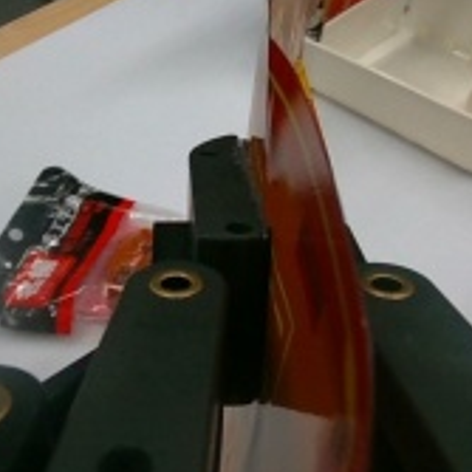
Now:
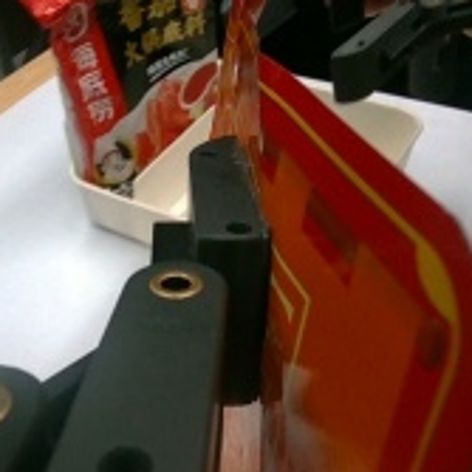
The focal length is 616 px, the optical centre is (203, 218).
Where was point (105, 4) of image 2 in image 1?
out of view
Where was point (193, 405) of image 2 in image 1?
on the gripper
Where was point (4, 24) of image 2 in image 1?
out of view
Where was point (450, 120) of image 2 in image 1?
out of view
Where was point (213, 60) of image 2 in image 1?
out of view
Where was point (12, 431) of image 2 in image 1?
on the gripper
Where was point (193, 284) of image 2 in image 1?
on the gripper
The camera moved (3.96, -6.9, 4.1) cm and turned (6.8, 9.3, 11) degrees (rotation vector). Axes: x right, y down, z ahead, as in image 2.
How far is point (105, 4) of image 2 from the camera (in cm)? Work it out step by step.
In image 1: out of view, so can't triangulate
Depth by eye ≈ 40.8 cm
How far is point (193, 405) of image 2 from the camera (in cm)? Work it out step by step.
In image 1: it moves with the camera, so can't triangulate
Depth by eye ≈ 5.8 cm
